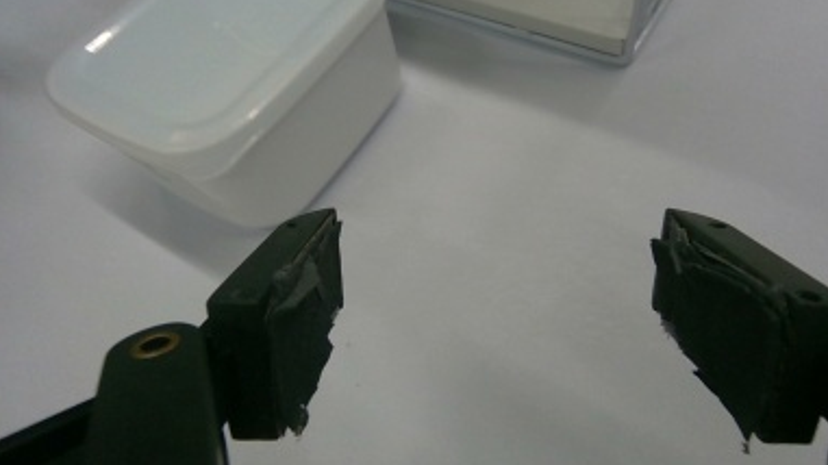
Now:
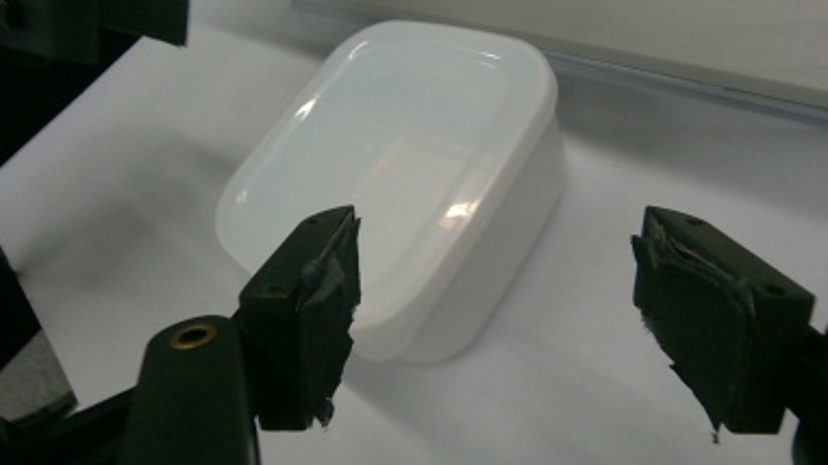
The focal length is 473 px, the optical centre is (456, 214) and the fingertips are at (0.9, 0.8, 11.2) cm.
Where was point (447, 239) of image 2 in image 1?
[279, 83]
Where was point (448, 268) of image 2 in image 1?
[278, 107]
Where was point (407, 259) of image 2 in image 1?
[241, 97]
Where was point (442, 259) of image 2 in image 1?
[272, 97]
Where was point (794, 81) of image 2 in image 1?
[572, 25]
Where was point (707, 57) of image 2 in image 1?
[516, 6]
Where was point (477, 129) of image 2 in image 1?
[313, 11]
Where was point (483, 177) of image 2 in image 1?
[315, 41]
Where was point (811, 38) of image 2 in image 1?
out of view
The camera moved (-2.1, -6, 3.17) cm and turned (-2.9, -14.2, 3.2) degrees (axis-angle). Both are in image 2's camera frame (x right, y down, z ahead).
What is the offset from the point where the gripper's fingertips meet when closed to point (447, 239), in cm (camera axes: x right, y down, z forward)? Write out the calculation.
Match in image 1: (279, 83)
Lens distortion: small
Without the rotation = (279, 83) rotated by (2.9, 14.2, -3.2) degrees = (395, 72)
Parallax in y = 72 − 239 = -167 px
Pixels from centre = 72 − 214 = -142 px
Depth = (focal length × move down − pixels from centre × move ahead) ÷ parallax = (473 × (-6) − (-142) × 3.17) ÷ (-167) = (-2838 − (-450.14)) ÷ (-167) = -2387.86 ÷ (-167) = 14.3 cm
Right of the camera = (x − centre x) × depth ÷ focal length = (447 − 456) × 14.3 ÷ 473 = -0.3 cm
Down from the camera = (y − centre y) × depth ÷ focal length = (239 − 214) × 14.3 ÷ 473 = 0.8 cm
Offset = (right, down, depth) − fingertips = (-0.3, 0.8, 14.3) − (0.9, 0.8, 11.2) = (-1.2, 0.0, 3.1) cm
Between the fingers? no
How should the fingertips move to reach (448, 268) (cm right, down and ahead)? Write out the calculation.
Match in image 1: (278, 107)
Lens distortion: small
Without the rotation = (278, 107) rotated by (2.9, 14.2, -3.2) degrees = (395, 95)
Parallax in y = 95 − 268 = -173 px
Pixels from centre = 95 − 214 = -119 px
Depth = (focal length × move down − pixels from centre × move ahead) ÷ parallax = (473 × (-6) − (-119) × 3.17) ÷ (-173) = (-2838 − (-377.23)) ÷ (-173) = -2460.77 ÷ (-173) = 14.2 cm
Right of the camera = (x − centre x) × depth ÷ focal length = (448 − 456) × 14.2 ÷ 473 = -0.2 cm
Down from the camera = (y − centre y) × depth ÷ focal length = (268 − 214) × 14.2 ÷ 473 = 1.6 cm
Offset = (right, down, depth) − fingertips = (-0.2, 1.6, 14.2) − (0.9, 0.8, 11.2) = (-1.1, 0.8, 3.0) cm
Between the fingers? no
